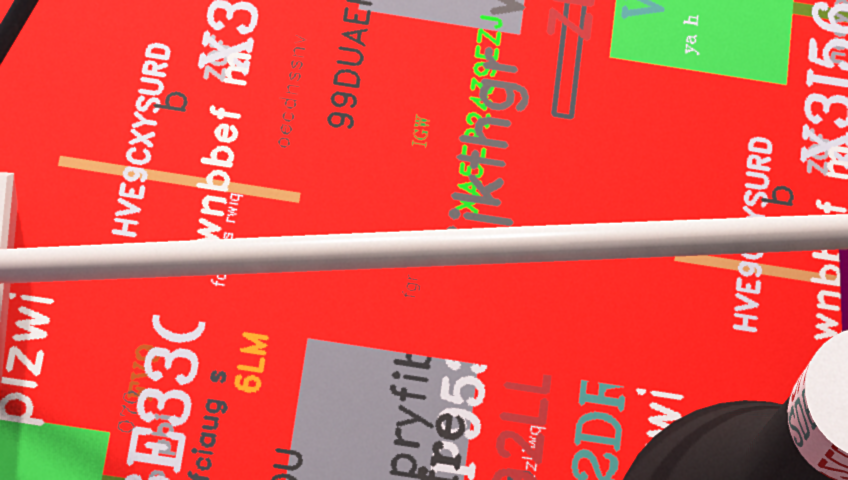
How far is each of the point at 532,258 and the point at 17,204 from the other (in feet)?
0.951

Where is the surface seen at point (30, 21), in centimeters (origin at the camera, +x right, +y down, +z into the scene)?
(-13.5, -7.5, 90.6)

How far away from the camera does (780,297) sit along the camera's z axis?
2.929 ft

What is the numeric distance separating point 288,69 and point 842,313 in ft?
0.676

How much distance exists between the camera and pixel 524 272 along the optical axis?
2.912ft

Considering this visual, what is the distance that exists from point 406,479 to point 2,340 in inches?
5.42

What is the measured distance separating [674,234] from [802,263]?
26.6cm

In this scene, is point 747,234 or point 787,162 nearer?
point 747,234

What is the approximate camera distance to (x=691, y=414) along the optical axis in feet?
2.206

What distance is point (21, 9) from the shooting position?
774 millimetres

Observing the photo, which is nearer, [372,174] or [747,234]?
[747,234]

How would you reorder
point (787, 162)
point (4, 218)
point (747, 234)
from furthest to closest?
point (787, 162), point (4, 218), point (747, 234)

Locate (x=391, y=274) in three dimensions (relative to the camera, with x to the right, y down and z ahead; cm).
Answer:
(-1.1, 1.2, 88.3)

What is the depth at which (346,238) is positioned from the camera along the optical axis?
63.8 centimetres

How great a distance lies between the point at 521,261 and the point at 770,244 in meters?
0.063

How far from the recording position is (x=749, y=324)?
88.8 cm

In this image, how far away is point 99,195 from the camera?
0.884 m

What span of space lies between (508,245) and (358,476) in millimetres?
237

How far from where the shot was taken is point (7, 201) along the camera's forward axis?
84.9 centimetres

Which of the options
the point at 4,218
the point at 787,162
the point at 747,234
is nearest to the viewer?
the point at 747,234

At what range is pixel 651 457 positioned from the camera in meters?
0.661

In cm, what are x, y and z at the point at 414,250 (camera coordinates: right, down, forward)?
(-0.2, 0.3, 63.5)
